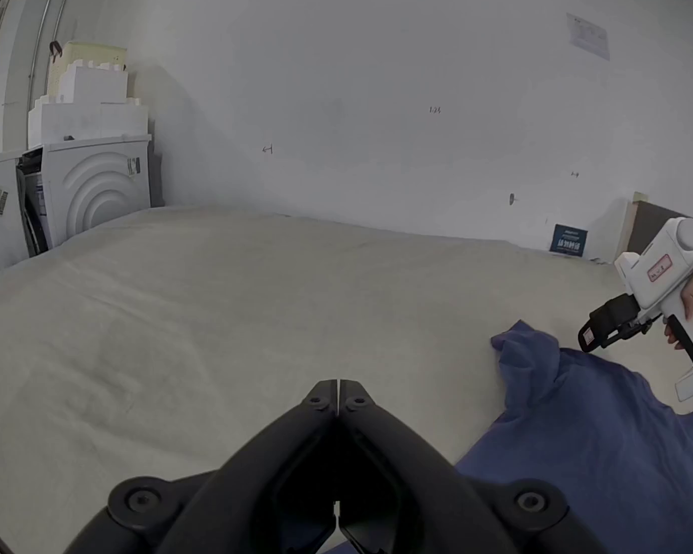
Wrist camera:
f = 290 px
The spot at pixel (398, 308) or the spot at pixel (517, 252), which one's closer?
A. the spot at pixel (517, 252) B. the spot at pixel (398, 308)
B. the spot at pixel (398, 308)
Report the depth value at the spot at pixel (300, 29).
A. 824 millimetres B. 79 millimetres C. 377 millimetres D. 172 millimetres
A. 824 millimetres
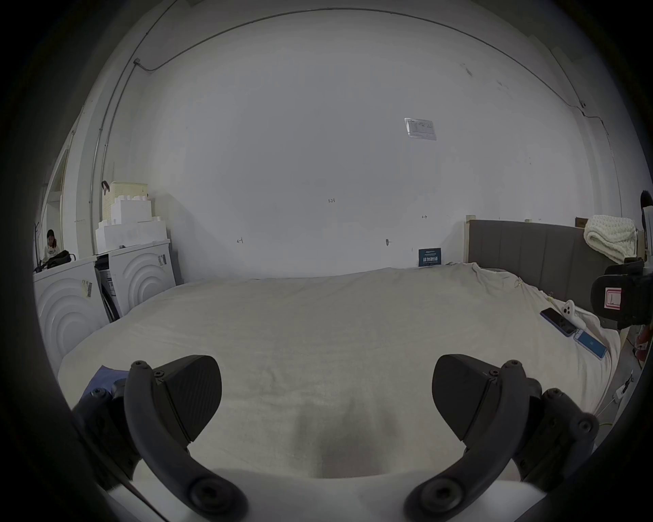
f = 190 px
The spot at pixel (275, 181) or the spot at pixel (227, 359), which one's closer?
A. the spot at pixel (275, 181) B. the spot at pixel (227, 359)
B. the spot at pixel (227, 359)
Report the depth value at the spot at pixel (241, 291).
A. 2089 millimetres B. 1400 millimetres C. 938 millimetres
C. 938 millimetres
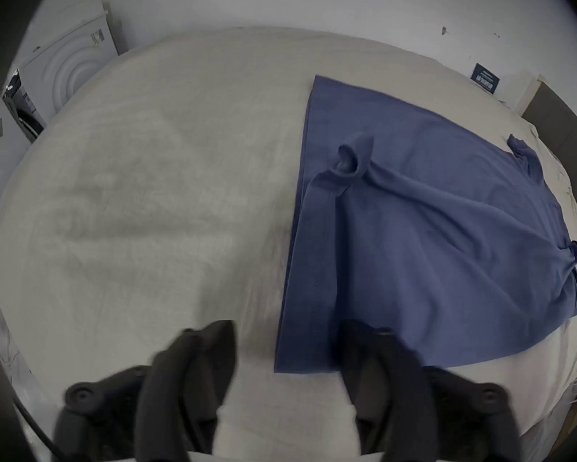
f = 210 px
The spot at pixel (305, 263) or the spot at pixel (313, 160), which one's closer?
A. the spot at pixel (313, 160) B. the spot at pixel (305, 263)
B. the spot at pixel (305, 263)
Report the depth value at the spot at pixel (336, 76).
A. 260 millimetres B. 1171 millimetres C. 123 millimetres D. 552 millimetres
A. 260 millimetres
